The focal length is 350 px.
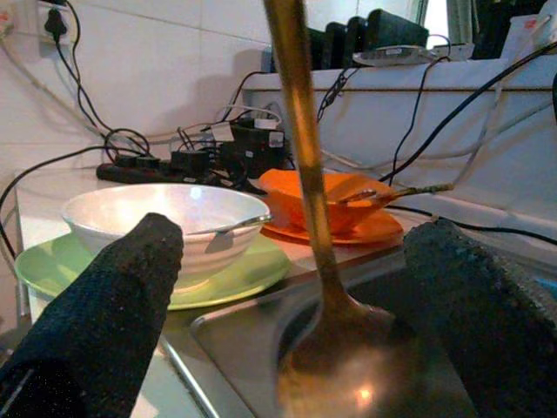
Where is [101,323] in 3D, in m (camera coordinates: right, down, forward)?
(-0.031, 0.021, 0.062)

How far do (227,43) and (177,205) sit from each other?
0.66 m

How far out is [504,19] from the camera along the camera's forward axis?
495 mm

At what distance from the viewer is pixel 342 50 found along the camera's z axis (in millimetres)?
750

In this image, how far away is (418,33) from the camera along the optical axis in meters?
0.71

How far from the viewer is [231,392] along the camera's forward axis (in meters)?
0.19

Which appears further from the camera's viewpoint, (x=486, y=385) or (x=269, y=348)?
(x=269, y=348)

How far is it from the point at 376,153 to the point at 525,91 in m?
0.23

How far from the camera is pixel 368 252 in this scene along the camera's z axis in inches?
15.92

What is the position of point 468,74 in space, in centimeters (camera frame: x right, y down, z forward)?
(26.3, -18.0, 47.3)

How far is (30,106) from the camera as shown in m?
0.67

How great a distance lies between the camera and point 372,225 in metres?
0.44

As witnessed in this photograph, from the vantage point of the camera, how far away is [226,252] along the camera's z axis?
0.809 feet

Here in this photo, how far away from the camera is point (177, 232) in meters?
0.10

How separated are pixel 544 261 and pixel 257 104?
0.71 meters

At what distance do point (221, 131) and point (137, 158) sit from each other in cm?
19.7

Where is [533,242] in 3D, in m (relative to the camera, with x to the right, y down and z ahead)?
(0.326, 0.047, 0.438)

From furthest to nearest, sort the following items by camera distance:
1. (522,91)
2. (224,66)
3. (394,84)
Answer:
(224,66)
(394,84)
(522,91)

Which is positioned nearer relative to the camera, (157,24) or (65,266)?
(65,266)

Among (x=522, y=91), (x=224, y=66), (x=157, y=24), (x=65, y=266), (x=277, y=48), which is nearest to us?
(x=277, y=48)

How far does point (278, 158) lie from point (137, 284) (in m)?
0.72

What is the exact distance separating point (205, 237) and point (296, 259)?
0.530 feet

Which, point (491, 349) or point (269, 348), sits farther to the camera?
point (269, 348)
